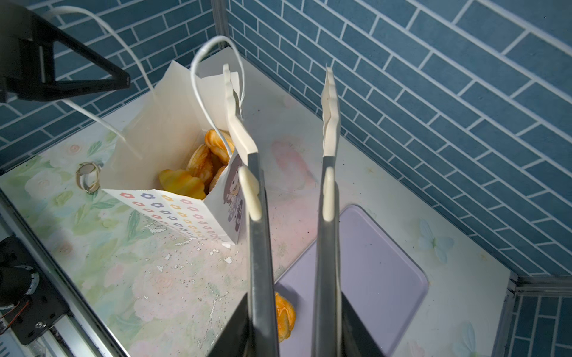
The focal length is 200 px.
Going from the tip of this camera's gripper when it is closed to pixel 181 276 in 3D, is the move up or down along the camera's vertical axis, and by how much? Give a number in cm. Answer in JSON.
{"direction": "down", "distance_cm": 13.3}

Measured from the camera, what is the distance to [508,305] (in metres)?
0.538

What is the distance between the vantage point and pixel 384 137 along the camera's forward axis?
594 millimetres

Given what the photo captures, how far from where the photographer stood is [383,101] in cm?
52.8

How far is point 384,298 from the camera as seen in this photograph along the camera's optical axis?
19.11 inches

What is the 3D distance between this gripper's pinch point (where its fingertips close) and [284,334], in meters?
0.362

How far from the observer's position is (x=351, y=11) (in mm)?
450

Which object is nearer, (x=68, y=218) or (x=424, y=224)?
(x=68, y=218)

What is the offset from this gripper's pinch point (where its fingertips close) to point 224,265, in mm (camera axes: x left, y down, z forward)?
(152, 118, 367)

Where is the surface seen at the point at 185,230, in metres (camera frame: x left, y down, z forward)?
(0.194, 0.075, 0.370)

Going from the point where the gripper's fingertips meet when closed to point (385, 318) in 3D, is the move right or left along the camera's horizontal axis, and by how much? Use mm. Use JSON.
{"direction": "right", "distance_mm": 221}

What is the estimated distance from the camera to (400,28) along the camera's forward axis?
16.17 inches

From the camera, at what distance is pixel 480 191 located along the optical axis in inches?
19.94

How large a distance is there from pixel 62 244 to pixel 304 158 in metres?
0.596

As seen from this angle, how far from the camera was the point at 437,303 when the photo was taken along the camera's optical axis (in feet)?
1.660

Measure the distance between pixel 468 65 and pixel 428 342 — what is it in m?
0.561

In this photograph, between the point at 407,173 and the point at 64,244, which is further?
the point at 407,173

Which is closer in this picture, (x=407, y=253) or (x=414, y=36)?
(x=414, y=36)

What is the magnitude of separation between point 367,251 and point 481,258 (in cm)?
35.1

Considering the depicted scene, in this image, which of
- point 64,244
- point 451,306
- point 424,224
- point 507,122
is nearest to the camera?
point 507,122

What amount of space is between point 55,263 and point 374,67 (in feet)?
2.678

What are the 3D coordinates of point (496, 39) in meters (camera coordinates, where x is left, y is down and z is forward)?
(-0.341, -0.232, 0.335)

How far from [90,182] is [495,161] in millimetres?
938

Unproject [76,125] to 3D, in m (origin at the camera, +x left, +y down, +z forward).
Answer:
(0.610, -0.163, 0.571)

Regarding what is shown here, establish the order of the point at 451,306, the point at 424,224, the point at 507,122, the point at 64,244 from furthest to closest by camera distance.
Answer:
1. the point at 424,224
2. the point at 451,306
3. the point at 64,244
4. the point at 507,122

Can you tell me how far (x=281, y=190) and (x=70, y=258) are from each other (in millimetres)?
478

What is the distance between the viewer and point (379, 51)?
462mm
